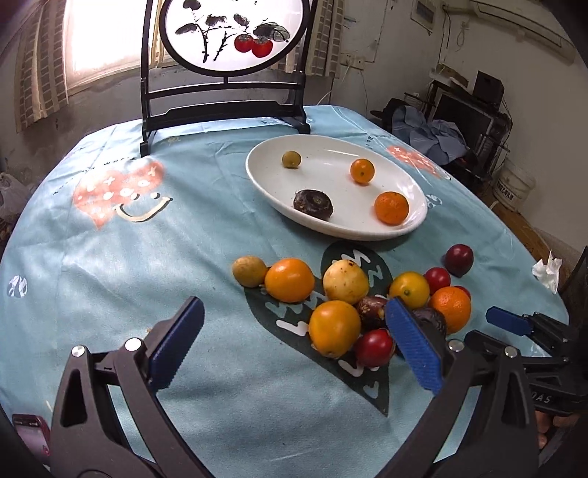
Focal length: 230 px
Question: To put the small orange fruit at (289, 281) at the dark wrinkled fruit at (313, 203), which way in the frame must it move? Answer with up or down.
Answer: up

Question: Is the 6 cm opening of the gripper wide enough for the small orange fruit at (289, 281)? Reply YES or NO.
Answer: YES

Question: Starting from the small orange fruit at (289, 281), which way in the image do you go to reach the white plate at (327, 158): up or down?
Answer: up

